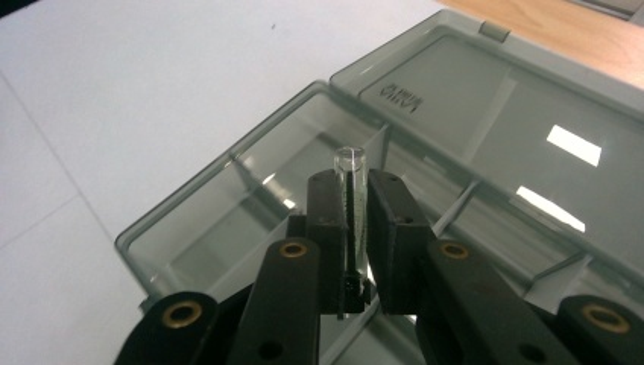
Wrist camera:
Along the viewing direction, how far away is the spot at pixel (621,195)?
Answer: 0.179 meters
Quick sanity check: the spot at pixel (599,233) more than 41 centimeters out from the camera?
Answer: No
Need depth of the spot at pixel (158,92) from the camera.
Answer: 0.245 meters
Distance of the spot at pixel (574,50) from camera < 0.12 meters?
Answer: No
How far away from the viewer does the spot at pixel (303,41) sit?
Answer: 0.261 meters
